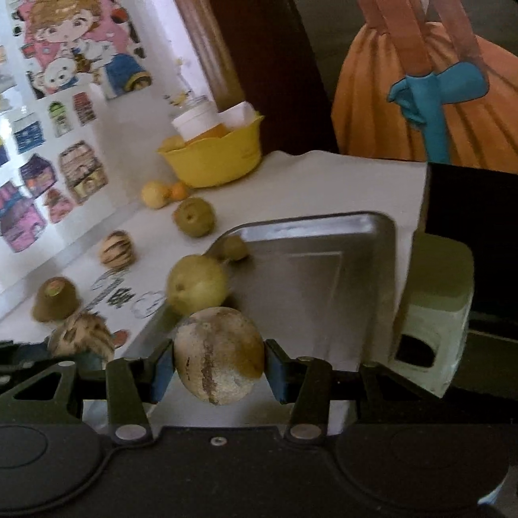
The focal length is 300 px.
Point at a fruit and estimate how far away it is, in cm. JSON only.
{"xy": [218, 348], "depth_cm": 12.1}
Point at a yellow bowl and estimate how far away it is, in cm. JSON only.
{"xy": [210, 162], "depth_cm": 48.1}
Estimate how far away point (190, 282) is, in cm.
23.7
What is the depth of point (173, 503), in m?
0.037
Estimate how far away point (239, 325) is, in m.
0.130
